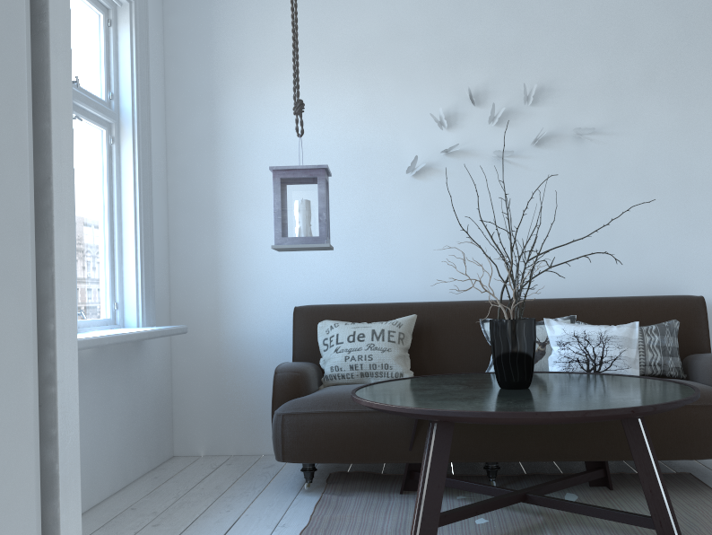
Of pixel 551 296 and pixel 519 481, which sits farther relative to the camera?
pixel 551 296

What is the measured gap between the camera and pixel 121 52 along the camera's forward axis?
3.96 metres

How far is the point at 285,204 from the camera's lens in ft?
10.2

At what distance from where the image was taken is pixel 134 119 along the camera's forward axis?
396 cm

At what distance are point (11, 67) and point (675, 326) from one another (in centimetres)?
378

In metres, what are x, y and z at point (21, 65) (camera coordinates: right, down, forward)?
(-0.28, -0.17, 0.66)

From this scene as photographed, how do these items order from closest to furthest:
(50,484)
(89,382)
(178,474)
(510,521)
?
(50,484) → (510,521) → (89,382) → (178,474)

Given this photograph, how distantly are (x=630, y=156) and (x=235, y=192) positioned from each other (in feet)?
7.19

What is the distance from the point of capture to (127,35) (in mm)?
3959

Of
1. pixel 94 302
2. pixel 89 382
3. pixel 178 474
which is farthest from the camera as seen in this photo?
pixel 178 474

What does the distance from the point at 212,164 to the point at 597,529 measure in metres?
2.83

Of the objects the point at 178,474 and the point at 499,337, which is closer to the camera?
the point at 499,337

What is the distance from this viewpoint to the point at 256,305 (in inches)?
177

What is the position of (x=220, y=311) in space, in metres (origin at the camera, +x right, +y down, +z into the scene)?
(-0.77, 0.25, 4.50)

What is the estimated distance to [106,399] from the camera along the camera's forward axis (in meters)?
3.61

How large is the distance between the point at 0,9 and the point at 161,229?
12.8ft

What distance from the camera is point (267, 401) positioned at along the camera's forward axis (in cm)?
446

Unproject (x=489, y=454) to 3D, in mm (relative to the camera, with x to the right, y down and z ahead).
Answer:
(569, 798, 3368)

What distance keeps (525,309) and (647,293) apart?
28.6 inches

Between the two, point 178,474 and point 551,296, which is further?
point 551,296

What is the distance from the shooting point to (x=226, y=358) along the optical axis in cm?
449

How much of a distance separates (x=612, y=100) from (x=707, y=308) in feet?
4.05

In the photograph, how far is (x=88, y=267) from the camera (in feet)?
12.0
